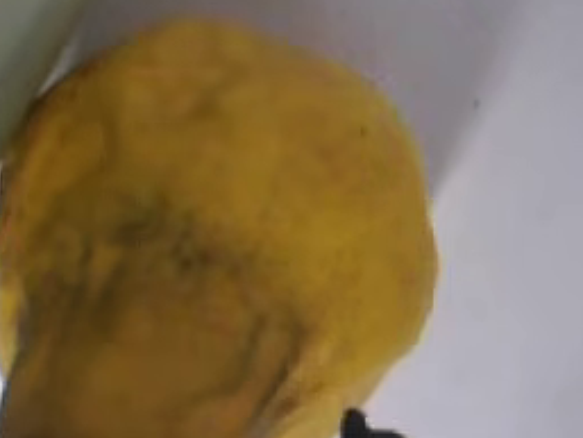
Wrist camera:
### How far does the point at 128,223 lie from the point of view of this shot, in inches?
5.6 in

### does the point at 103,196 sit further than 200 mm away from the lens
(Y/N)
N

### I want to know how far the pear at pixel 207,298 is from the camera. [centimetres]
13.7 cm

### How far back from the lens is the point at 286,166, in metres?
0.149 m

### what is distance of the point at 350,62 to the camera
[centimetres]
19.8 cm

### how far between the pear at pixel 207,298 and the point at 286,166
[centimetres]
2.3 cm

